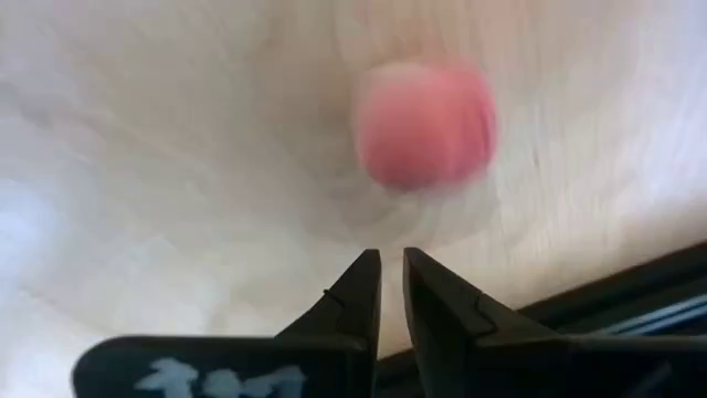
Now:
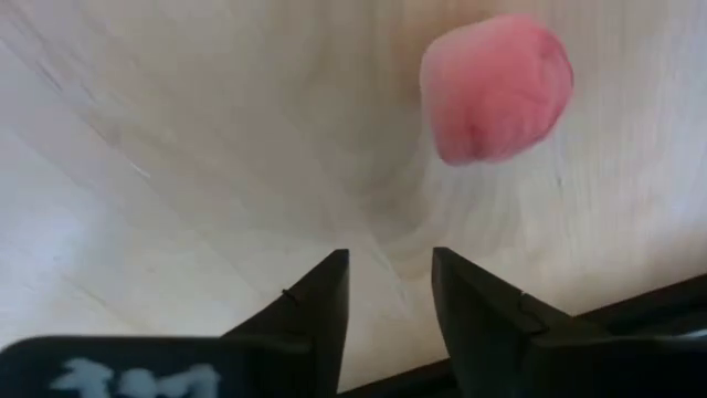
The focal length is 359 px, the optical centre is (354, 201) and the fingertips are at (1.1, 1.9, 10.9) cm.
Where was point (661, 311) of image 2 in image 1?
[633, 289]
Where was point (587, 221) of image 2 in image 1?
[563, 202]
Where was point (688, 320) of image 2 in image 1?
[658, 297]
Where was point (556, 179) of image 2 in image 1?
[533, 159]
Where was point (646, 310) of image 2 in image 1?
[619, 289]
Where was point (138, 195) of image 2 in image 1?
[83, 184]
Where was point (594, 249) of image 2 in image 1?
[571, 229]
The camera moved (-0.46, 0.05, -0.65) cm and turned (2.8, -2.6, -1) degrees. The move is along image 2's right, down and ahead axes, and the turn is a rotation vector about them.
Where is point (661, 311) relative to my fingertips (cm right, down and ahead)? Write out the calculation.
Match in image 1: (633, 289)
Lens distortion: small
With the camera's turn undone = (633, 289) rotated by (-2.8, 2.6, 1) degrees = (662, 317)
Parallax in y = 317 - 311 = 6 px, too small to triangulate
Depth by eye ≈ 15.6 cm
Right of the camera ≈ 13.5 cm
Down from the camera ≈ 4.8 cm
From the fingertips = (right, down, depth) - fingertips = (13.5, 4.8, 15.6) - (1.1, 1.9, 10.9) = (12.4, 2.9, 4.7) cm
Between the fingers? no
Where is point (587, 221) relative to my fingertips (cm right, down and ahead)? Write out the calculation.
Match in image 1: (563, 202)
Lens distortion: small
With the camera's turn undone = (563, 202) rotated by (-2.8, 2.6, 1) degrees = (586, 224)
Parallax in y = 224 - 221 = 3 px, too small to triangulate
Depth by eye ≈ 13.9 cm
Right of the camera = (x - centre x) * depth / focal length = (587 - 354) * 13.9 / 359 = 9.0 cm
Down from the camera = (y - centre y) * depth / focal length = (221 - 201) * 13.9 / 359 = 0.8 cm
From the fingertips = (right, down, depth) - fingertips = (9.0, 0.8, 13.9) - (1.1, 1.9, 10.9) = (7.9, -1.1, 3.0) cm
Between the fingers? no
